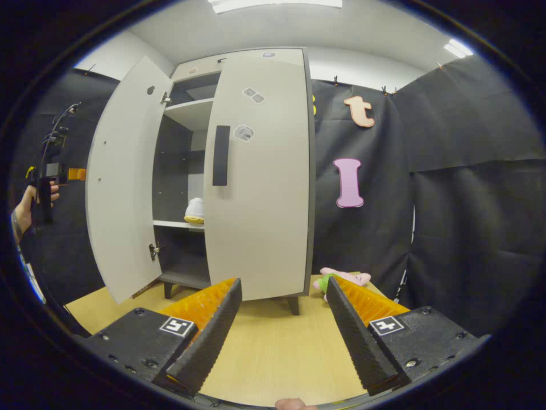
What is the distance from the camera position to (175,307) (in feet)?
0.28

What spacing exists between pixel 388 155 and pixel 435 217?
523 millimetres

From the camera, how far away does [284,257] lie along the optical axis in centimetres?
44.4

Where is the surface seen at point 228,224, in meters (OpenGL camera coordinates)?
(-0.103, -0.052, -0.414)

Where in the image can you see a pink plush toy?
(347, 277)

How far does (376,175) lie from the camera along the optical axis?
0.94 meters

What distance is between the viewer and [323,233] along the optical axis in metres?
0.96

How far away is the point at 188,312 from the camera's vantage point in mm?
86

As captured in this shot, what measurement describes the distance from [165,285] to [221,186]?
466 millimetres

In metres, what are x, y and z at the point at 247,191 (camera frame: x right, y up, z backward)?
(-0.059, 0.037, -0.421)

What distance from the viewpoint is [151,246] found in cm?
48.0

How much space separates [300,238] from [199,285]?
1.110ft

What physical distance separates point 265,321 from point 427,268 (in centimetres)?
99.7

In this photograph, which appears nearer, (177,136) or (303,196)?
(303,196)

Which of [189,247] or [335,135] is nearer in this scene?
[189,247]

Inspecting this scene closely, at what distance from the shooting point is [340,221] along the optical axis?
95.1 cm

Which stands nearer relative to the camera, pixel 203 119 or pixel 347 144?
pixel 203 119

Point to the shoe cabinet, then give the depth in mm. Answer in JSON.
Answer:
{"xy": [234, 170], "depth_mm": 412}

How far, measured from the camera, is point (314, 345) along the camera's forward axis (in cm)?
32.2
